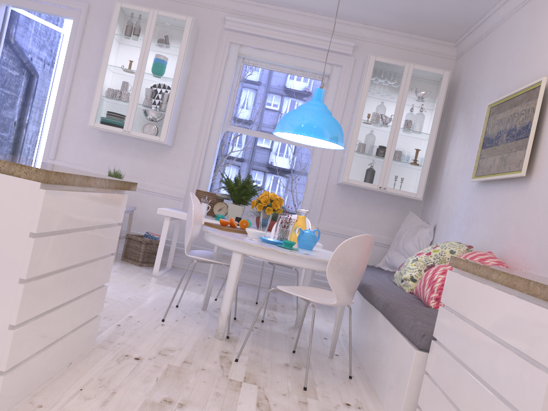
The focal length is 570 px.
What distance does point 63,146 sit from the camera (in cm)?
614

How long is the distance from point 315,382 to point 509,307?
150 centimetres

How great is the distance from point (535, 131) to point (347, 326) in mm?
2006

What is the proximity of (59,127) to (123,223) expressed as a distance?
125 centimetres

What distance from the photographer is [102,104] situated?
5734 millimetres

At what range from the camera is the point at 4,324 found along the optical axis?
6.11 feet

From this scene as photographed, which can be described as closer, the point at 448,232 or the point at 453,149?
the point at 448,232

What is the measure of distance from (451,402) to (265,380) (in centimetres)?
102

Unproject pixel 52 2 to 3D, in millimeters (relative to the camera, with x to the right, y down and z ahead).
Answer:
(-2405, -2202, 6119)

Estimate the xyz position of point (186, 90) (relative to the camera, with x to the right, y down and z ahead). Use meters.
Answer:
(-0.94, -1.24, 6.12)

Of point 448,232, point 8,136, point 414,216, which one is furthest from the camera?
point 8,136

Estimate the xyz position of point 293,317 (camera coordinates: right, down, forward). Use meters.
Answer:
(0.16, 0.93, 4.78)

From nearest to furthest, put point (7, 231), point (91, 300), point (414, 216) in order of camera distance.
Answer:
1. point (7, 231)
2. point (91, 300)
3. point (414, 216)

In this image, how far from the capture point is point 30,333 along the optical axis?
79.1 inches

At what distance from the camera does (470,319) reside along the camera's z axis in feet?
7.16

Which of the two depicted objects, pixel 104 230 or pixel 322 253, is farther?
pixel 322 253

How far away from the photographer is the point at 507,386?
1768 millimetres

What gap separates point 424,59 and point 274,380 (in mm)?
4280

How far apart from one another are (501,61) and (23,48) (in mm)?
5243

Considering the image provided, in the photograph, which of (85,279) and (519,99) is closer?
(85,279)

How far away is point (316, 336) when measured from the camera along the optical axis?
4.27m

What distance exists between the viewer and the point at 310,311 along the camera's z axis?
17.2 ft

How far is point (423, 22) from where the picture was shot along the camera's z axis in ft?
18.5
